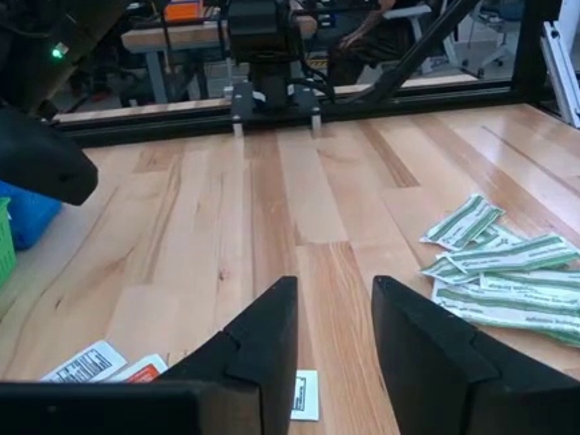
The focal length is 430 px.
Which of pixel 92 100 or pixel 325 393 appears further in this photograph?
pixel 92 100

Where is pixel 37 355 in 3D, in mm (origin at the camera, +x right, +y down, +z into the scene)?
(-156, 86, 266)

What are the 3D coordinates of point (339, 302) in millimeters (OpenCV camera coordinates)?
(33, 56, 284)

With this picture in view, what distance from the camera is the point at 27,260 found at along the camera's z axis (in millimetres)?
363

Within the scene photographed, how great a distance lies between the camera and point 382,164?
468 millimetres

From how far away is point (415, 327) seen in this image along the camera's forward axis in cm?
7.6

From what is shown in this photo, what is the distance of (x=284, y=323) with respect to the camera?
0.08 m

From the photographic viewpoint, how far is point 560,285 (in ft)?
0.90

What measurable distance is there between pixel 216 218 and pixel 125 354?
0.16 meters

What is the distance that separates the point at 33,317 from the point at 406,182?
0.34 m

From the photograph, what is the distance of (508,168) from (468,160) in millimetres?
41

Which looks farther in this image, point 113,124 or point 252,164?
point 113,124

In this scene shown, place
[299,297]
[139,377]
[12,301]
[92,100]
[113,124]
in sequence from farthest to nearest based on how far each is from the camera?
[92,100], [113,124], [12,301], [299,297], [139,377]

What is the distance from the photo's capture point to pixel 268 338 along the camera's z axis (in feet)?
0.23

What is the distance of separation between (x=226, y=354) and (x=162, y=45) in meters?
1.83

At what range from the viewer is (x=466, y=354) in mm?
65

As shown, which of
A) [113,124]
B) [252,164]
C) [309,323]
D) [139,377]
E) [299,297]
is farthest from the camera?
[113,124]

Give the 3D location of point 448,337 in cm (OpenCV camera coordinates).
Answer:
(2.7, 2.0, 7.2)

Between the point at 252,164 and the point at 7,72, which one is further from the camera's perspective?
the point at 252,164

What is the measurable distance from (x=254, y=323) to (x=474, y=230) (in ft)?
0.99

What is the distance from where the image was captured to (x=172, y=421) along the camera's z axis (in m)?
0.04

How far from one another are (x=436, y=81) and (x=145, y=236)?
49.8 cm

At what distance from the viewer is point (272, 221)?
0.38 meters
